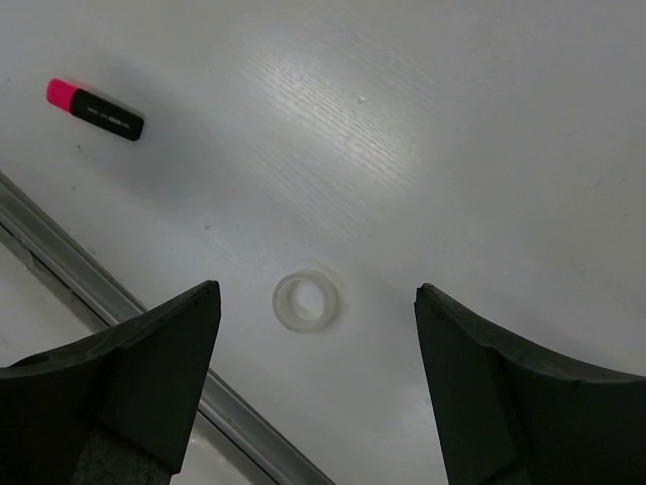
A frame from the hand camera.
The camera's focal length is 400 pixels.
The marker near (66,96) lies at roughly 374mm from the camera.
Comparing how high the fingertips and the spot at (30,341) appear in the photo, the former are higher.
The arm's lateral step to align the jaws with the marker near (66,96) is 250mm left.
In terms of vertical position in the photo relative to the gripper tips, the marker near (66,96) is further up.
